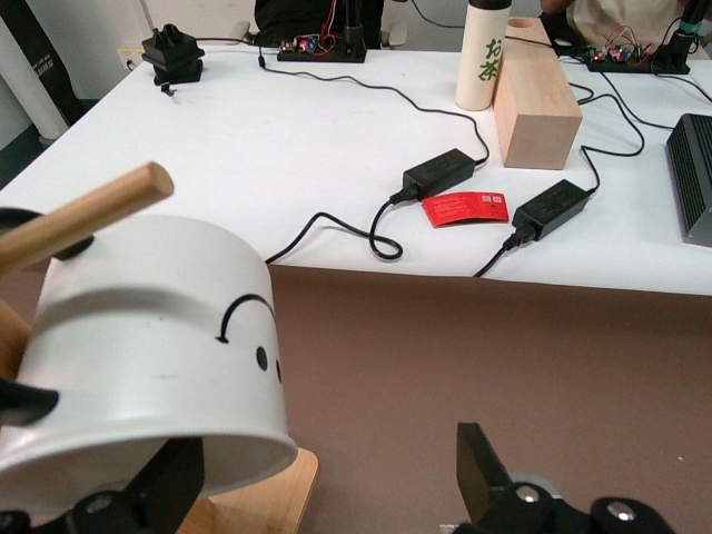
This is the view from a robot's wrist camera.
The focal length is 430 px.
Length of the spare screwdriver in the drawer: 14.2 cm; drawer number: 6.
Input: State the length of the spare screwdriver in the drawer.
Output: 14.2 cm
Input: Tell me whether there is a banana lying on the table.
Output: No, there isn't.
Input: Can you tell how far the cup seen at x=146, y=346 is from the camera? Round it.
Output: 5 inches
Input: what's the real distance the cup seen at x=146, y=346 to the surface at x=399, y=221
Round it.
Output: 20 inches
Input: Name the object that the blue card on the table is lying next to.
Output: The card is red rather than blue, and it lies next to a black power adapter.
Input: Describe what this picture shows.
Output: A white pot-like container with a simple face drawn on it and a wooden handle is in the foreground near black gripper parts, with a white table behind it holding black power adapters, cables, a red card, a wooden block and a pale bottle.
